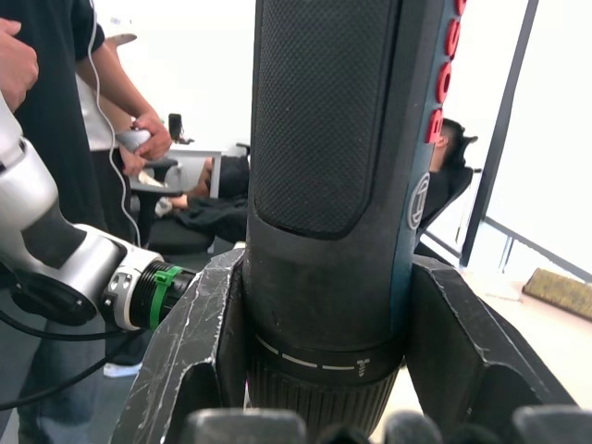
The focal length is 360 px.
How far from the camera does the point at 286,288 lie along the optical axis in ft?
0.228

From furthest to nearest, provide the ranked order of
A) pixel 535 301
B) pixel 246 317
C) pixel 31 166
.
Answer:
1. pixel 535 301
2. pixel 31 166
3. pixel 246 317

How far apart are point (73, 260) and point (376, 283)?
0.303 meters

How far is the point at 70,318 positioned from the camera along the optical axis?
298mm

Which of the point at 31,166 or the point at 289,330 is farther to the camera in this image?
the point at 31,166

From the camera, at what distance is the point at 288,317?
7.2cm

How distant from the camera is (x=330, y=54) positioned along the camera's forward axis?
56 millimetres

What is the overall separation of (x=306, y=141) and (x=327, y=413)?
0.196 ft

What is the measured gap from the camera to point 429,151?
0.066 m

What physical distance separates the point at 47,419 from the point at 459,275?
3.569 ft

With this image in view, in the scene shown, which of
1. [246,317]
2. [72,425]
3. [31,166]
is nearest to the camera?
[246,317]

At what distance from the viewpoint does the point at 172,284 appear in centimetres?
31.5

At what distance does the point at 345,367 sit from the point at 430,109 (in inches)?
2.09

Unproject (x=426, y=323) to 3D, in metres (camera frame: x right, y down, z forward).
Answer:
(0.027, 0.021, 0.074)

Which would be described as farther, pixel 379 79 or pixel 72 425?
pixel 72 425

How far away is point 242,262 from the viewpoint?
0.085m

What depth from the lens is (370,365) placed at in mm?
77

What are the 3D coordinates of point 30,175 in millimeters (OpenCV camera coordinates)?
(-195, -32, 263)

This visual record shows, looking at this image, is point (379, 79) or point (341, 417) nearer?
point (379, 79)

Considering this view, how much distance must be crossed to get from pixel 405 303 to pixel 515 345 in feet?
0.074

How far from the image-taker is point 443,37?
0.058 meters

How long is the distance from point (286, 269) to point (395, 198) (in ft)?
0.078

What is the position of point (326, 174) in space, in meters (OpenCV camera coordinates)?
(0.005, -0.008, 0.061)
